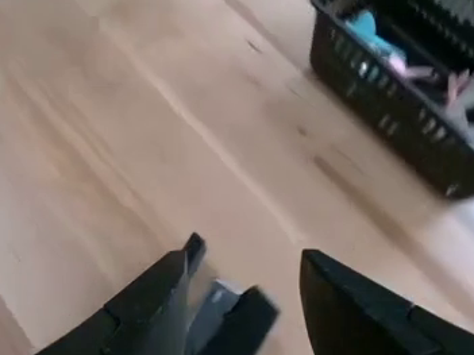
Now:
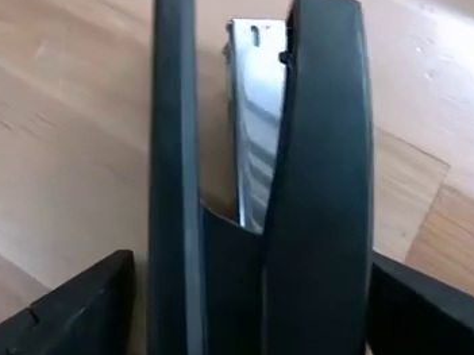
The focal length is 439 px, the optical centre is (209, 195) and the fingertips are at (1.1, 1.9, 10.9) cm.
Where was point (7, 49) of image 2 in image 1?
[55, 191]
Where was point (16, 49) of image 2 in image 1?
[61, 193]
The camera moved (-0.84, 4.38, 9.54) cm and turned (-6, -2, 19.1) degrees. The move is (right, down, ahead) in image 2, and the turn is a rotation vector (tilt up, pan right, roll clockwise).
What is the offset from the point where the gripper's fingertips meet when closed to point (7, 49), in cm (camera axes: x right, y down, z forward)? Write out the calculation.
Match in image 1: (55, 191)
Lens distortion: small
Corrected for the turn = (55, 191) rotated by (6, 2, -19.1) degrees = (71, 194)
Parallax in y = 194 - 49 = 145 px
Pixels from centre = 194 - 195 = -1 px
Depth = (focal length × move down - pixels from centre × move ahead) / parallax = (439 × 4.38 - (-1) × 9.54) / 145 = (1922.82 - (-9.54)) / 145 = 1932.36 / 145 = 13.3 cm
Right of the camera = (x - centre x) × depth / focal length = (7 - 209) × 13.3 / 439 = -6.1 cm
Down from the camera = (y - centre y) × depth / focal length = (49 - 195) × 13.3 / 439 = -4.4 cm
Offset = (right, down, depth) - fingertips = (-6.1, -4.4, 13.3) - (1.1, 1.9, 10.9) = (-7.2, -6.3, 2.4) cm
Between the fingers? no
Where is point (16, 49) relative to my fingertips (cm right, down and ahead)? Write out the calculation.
Match in image 1: (61, 193)
Lens distortion: small
Corrected for the turn = (61, 193) rotated by (6, 2, -19.1) degrees = (77, 194)
Parallax in y = 194 - 49 = 145 px
Pixels from centre = 194 - 195 = -1 px
Depth = (focal length × move down - pixels from centre × move ahead) / parallax = (439 × 4.38 - (-1) × 9.54) / 145 = (1922.82 - (-9.54)) / 145 = 1932.36 / 145 = 13.3 cm
Right of the camera = (x - centre x) × depth / focal length = (16 - 209) × 13.3 / 439 = -5.8 cm
Down from the camera = (y - centre y) × depth / focal length = (49 - 195) × 13.3 / 439 = -4.4 cm
Offset = (right, down, depth) - fingertips = (-5.8, -4.4, 13.3) - (1.1, 1.9, 10.9) = (-6.9, -6.3, 2.4) cm
Between the fingers? no
